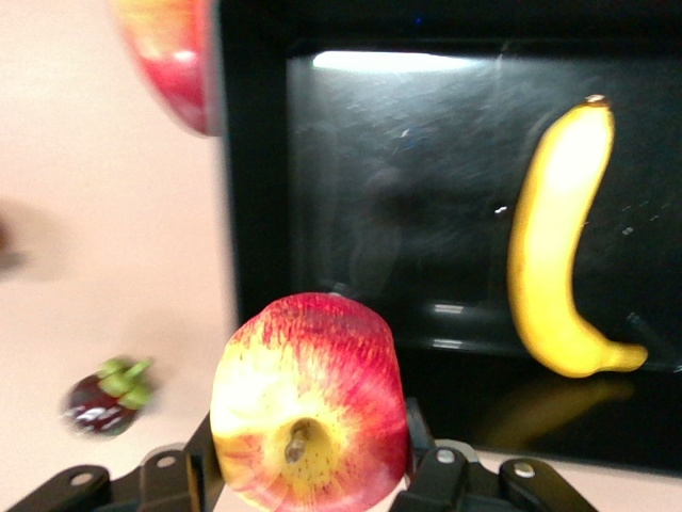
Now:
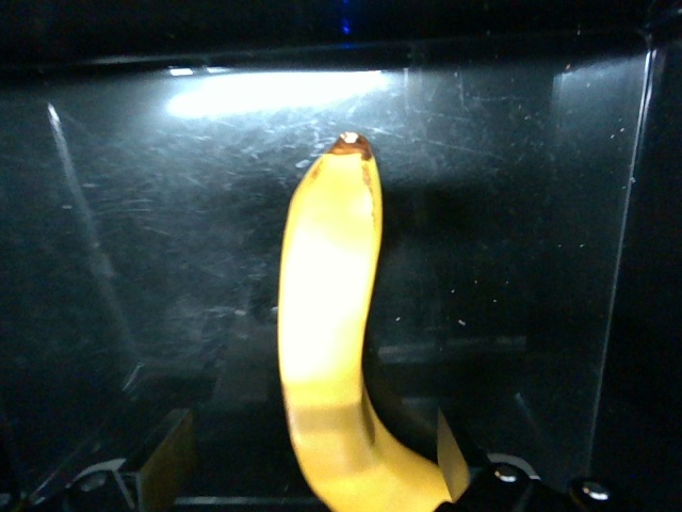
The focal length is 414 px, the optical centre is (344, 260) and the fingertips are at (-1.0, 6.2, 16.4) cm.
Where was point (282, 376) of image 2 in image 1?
[525, 249]
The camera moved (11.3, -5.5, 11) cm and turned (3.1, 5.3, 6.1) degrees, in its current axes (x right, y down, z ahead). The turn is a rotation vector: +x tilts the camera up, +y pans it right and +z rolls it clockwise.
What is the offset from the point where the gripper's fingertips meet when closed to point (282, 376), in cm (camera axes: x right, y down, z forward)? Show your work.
Same point in image 1: (525, 249)
Lens distortion: small
Corrected for the turn = (525, 249) rotated by (-3.1, -5.3, -6.1) degrees = (480, 255)
Disparity in x = 480 - 282 = 198 px
Pixels from centre = 480 - 344 = 136 px
Depth = (focal length * move right - pixels from centre * move ahead) / disparity = (414 * 11.3 - 136 * 11) / 198 = (4678.2 - 1496) / 198 = 3182.2 / 198 = 16.1 cm
Right of the camera = (x - centre x) * depth / focal length = (282 - 344) * 16.1 / 414 = -2.4 cm
Down from the camera = (y - centre y) * depth / focal length = (376 - 260) * 16.1 / 414 = 4.5 cm
From the fingertips = (right, down, depth) - fingertips = (-2.4, 4.5, 16.1) - (-1.0, 6.2, 16.4) = (-1.4, -1.7, -0.3) cm
Is that point where the fingertips would close? maybe
